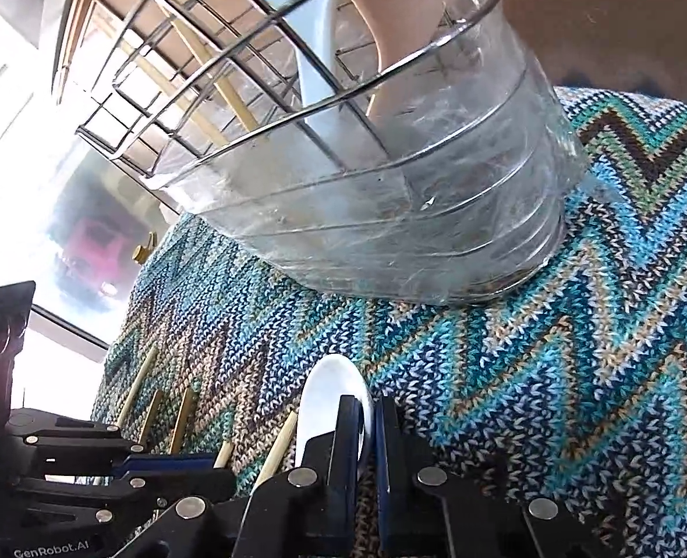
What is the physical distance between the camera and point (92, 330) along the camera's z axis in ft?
2.963

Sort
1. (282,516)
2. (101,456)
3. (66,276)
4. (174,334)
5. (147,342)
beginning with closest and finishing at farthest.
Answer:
(282,516) → (101,456) → (174,334) → (147,342) → (66,276)

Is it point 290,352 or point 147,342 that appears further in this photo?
point 147,342

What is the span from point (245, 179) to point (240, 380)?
0.118 metres

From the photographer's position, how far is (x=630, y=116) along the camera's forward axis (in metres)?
0.117

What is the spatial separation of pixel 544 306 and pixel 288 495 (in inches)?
3.95

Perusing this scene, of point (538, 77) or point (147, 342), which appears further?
point (147, 342)

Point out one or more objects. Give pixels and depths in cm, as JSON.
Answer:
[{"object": "white spoon", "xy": [329, 395], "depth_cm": 13.0}]

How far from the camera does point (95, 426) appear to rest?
151 millimetres

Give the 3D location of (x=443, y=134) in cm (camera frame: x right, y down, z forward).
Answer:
(2.0, -3.1, 6.9)

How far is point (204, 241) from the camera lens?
11.36 inches

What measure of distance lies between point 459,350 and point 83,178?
1.230 m

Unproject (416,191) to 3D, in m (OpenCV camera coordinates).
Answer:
(0.017, -0.021, 0.082)

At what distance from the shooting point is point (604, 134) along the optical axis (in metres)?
0.123

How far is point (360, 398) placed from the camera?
4.53 inches

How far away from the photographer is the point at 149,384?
237 mm

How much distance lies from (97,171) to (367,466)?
48.28 inches

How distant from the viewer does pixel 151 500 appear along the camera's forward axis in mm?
111
